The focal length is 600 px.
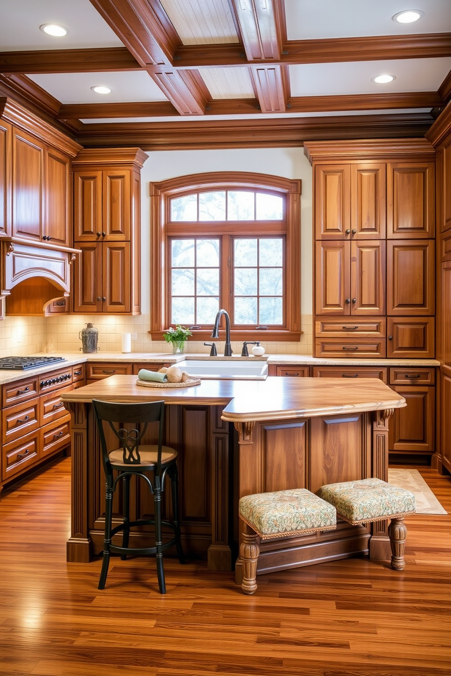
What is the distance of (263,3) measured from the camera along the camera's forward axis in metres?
3.36

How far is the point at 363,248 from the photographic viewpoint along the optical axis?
5.54 meters

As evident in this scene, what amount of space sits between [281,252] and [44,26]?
306cm

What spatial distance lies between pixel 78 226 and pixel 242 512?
385 cm

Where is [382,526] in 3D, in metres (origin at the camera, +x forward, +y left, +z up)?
(3.36, -0.88, -1.05)

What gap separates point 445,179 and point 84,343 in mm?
3681

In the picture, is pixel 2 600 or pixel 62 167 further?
pixel 62 167

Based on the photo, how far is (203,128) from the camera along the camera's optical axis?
5.84m

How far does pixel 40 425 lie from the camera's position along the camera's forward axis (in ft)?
16.2

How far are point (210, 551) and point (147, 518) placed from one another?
421 millimetres

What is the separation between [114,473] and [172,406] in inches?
19.7

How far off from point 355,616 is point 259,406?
1.06 metres

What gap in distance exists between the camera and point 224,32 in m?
3.94

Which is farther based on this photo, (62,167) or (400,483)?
(62,167)

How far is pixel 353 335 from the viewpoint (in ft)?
18.2

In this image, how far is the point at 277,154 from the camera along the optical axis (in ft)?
19.6

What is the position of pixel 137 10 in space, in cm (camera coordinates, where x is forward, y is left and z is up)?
(346, 51, 188)

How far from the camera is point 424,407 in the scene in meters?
5.30

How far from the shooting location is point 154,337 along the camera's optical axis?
626 centimetres

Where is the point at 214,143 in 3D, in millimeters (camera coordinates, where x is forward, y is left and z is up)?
(6020, 111, 1949)

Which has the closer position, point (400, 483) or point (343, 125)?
point (400, 483)

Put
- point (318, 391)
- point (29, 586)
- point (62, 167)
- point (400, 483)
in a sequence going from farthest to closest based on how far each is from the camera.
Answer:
1. point (62, 167)
2. point (400, 483)
3. point (318, 391)
4. point (29, 586)

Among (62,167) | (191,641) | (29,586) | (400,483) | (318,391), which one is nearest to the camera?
(191,641)
